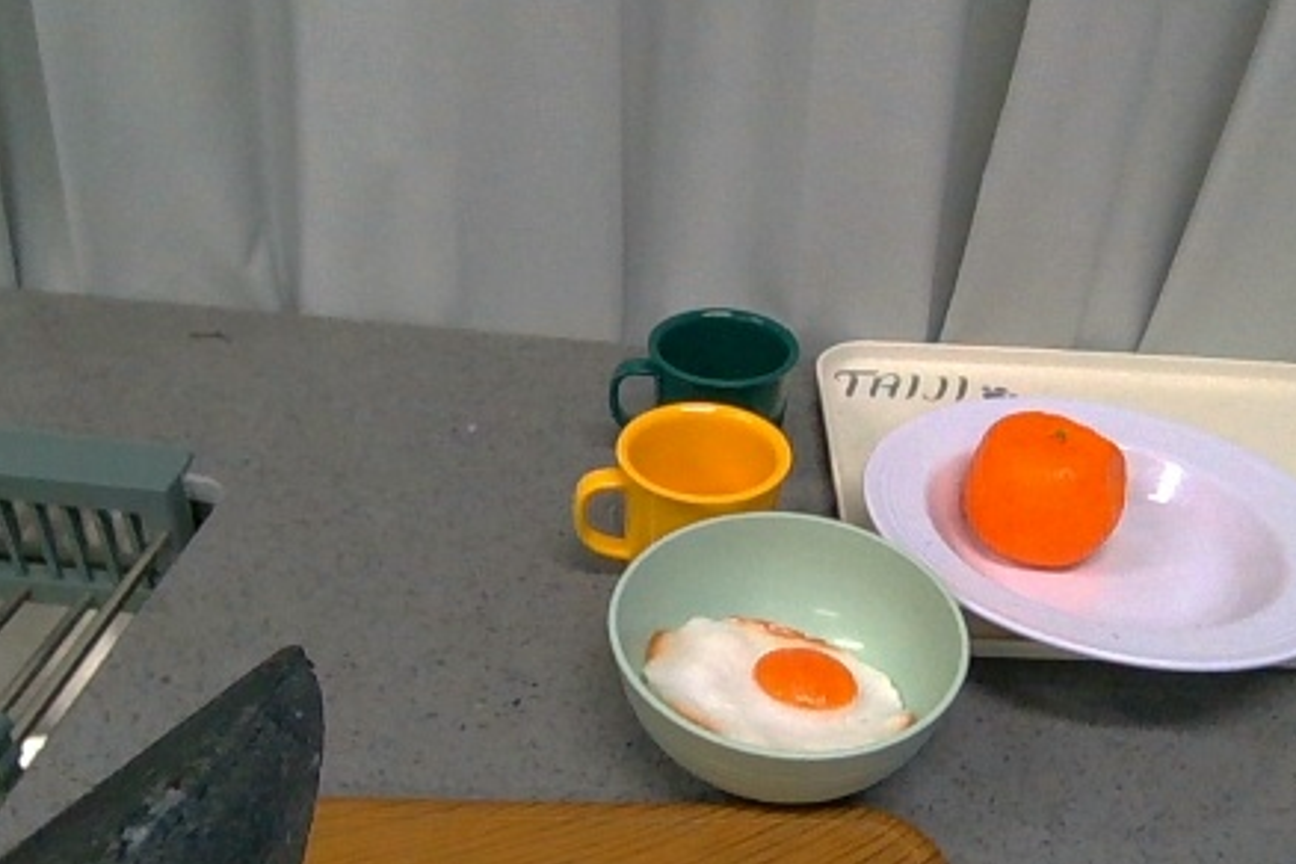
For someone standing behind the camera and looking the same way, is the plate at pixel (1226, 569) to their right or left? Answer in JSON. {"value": "right"}
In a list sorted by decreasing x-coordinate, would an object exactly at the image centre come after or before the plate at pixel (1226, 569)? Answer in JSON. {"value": "after"}
